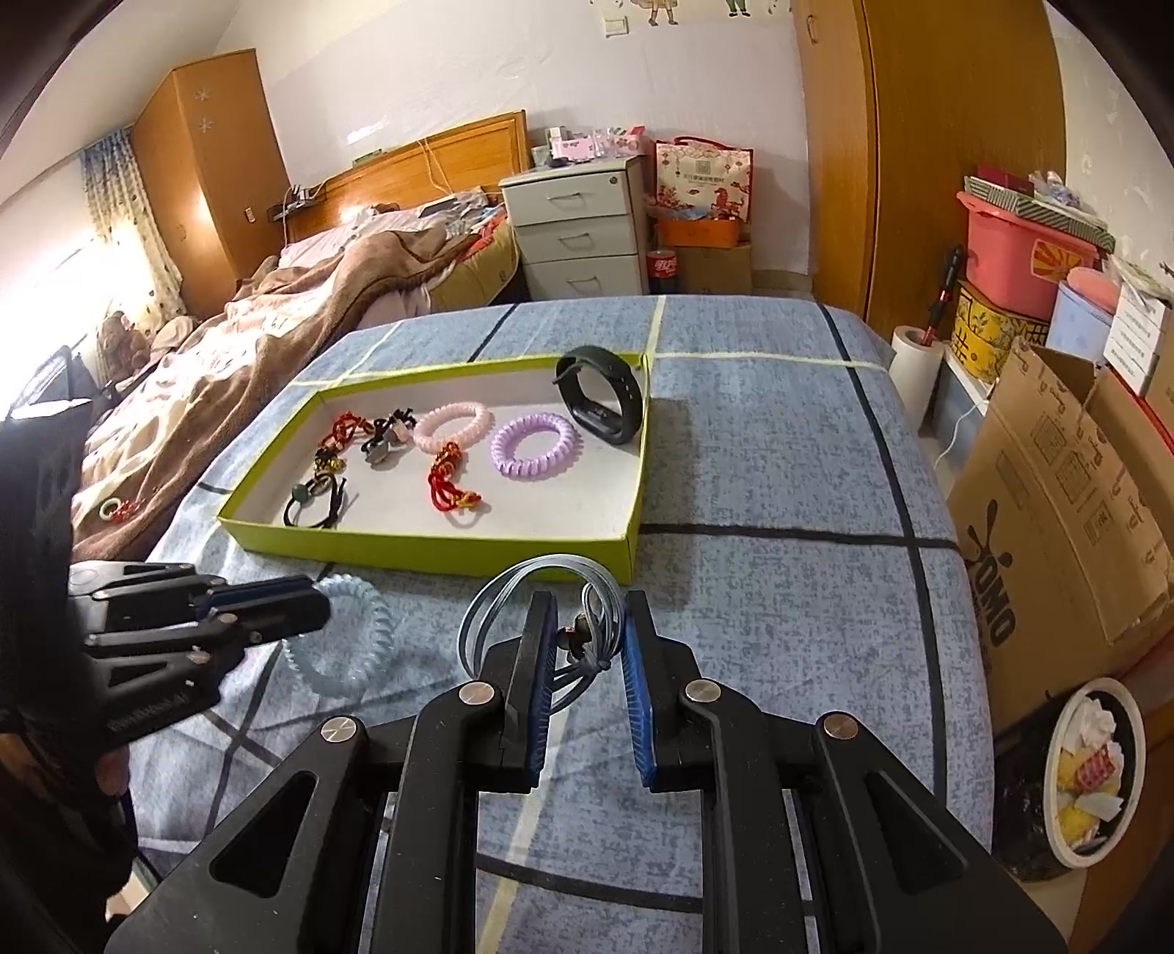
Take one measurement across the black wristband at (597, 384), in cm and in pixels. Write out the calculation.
Real size: about 5.9 cm
Edges: (579, 348), (626, 442)
Size in the image = sqrt((626 - 579)^2 + (442 - 348)^2) = 105 px
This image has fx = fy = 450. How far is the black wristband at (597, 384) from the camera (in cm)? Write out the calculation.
Depth = focal length * real size / size in the image = 450 * 5.9 / 105 = 25.3 cm
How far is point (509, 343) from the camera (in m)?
0.385
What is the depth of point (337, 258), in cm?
120.6
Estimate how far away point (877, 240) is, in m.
0.712
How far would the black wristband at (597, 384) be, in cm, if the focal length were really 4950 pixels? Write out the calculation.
Depth = focal length * real size / size in the image = 4950 * 5.9 / 105 = 278.1 cm
